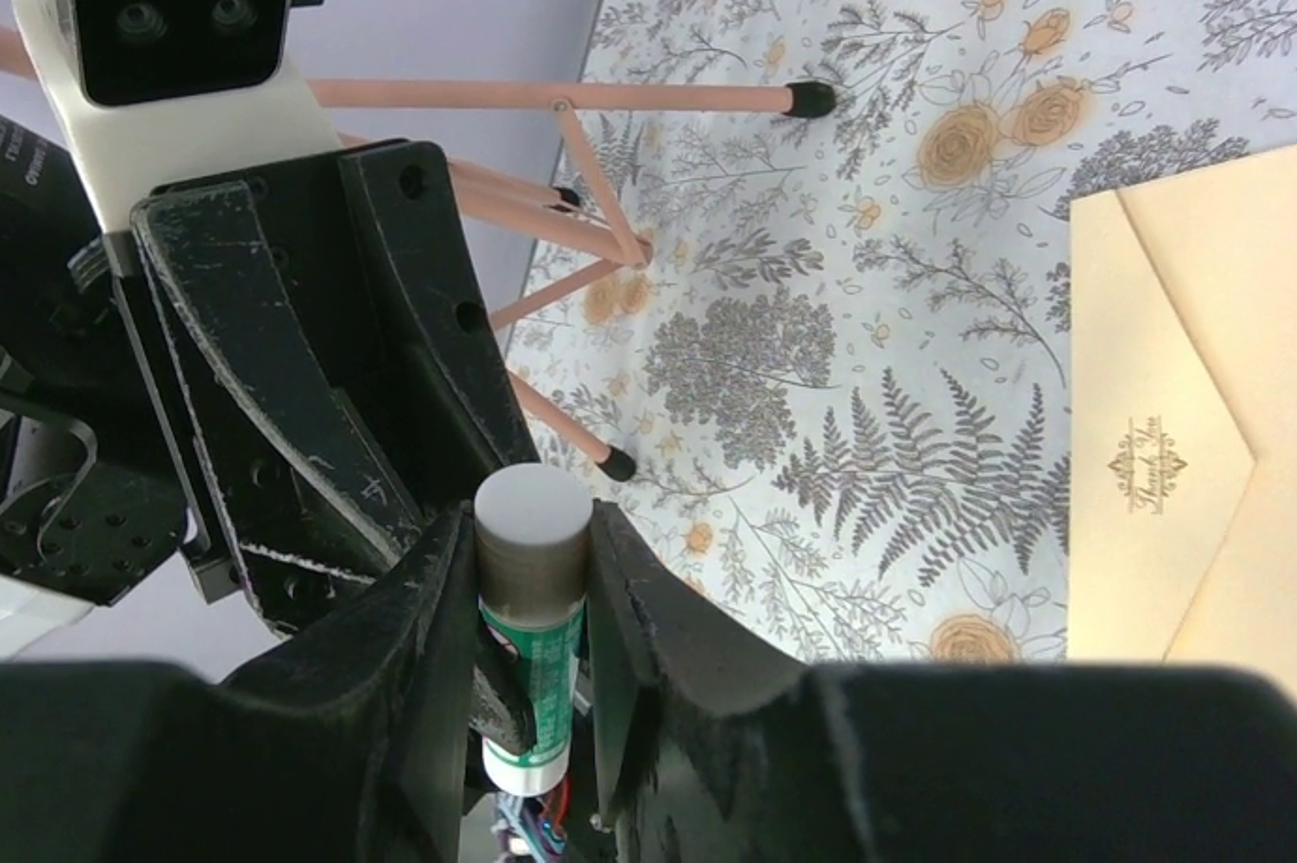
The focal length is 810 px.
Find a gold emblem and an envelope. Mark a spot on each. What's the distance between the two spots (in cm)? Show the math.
Gold emblem: pixel (1149, 464), depth ≈ 29.4 cm
Envelope: pixel (1198, 242), depth ≈ 29.3 cm
Difference in the image plane ≈ 8.3 cm
Depth difference = 29.4 − 29.3 = 0.1 cm
Total distance = √(difference in the image plane² + depth difference²) = √(8.3² + 0.1²) = 8.3 cm
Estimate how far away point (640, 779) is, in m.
0.08
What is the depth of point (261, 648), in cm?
79.3
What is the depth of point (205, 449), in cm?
17.1
